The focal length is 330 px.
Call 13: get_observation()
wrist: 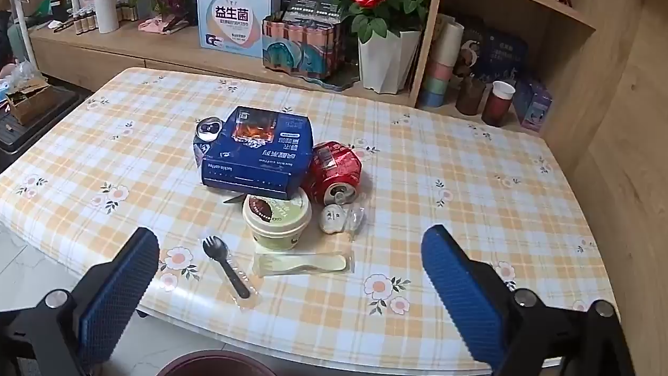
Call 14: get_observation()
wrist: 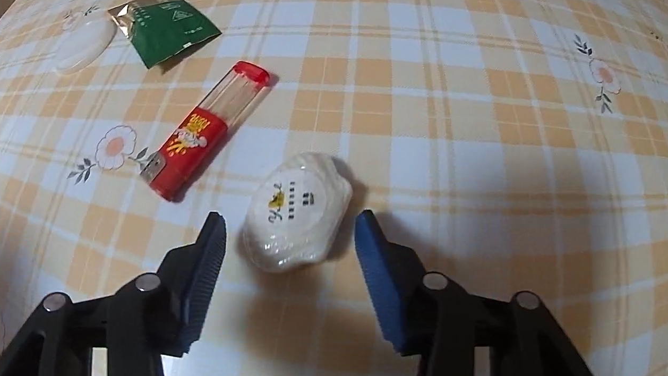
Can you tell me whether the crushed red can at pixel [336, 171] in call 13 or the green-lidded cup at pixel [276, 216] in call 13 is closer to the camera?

The green-lidded cup

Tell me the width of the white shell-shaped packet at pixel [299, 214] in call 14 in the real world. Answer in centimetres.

3.7 cm

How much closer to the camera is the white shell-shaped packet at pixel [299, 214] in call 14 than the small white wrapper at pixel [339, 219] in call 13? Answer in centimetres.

34.4 cm

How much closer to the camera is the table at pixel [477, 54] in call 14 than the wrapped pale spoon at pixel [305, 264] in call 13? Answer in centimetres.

24.2 cm

